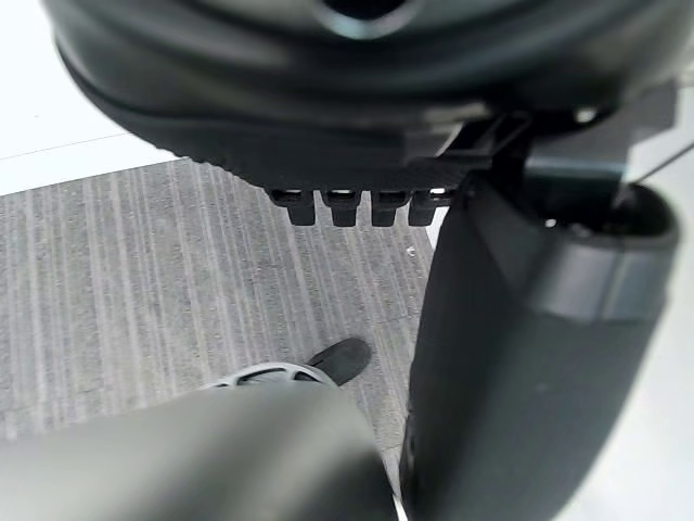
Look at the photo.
pixel (425, 318) range from camera: 0.067 m
pixel (94, 224) → pixel (108, 142) length: 0.151 m
far object pixel (194, 199) vs pixel (397, 109): pixel (194, 199)
depth to pixel (419, 284): 0.627 m
